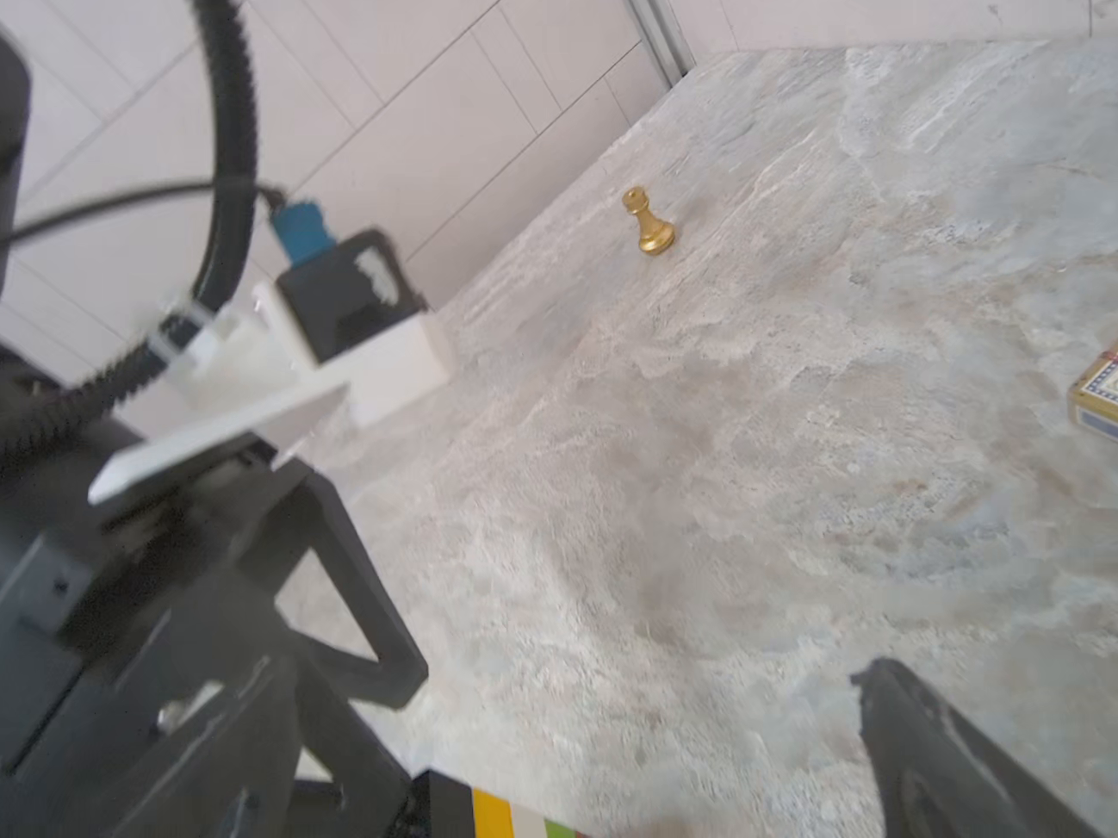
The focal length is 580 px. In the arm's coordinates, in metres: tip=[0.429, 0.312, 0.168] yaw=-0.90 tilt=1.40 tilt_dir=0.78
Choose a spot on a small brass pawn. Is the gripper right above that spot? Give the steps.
Small brass pawn: pixel (652, 225)
Where the gripper would land: below the picture
Offset right in the picture ≈ -0.005 m
Offset up in the picture ≈ 0.364 m
Picture right, in the arm's axes = (cos(yaw), sin(yaw)) = (cos(-0.90), sin(-0.90)) = (0.622, -0.783)
Picture up, in the arm's axes = (-sin(yaw), cos(yaw)) = (0.783, 0.622)
Move = offset right × picture right + offset up × picture up = -0.005 × (0.622, -0.783) + 0.364 × (0.783, 0.622) = (0.282, 0.230) m
New position = tip + move = (0.429, 0.312) + (0.282, 0.230) = (0.711, 0.542) m
Distance to move = √(0.282² + 0.230²) = 0.364 m
Lined up (within 0.02 m)? 0.364 ≥ 0.02, so no
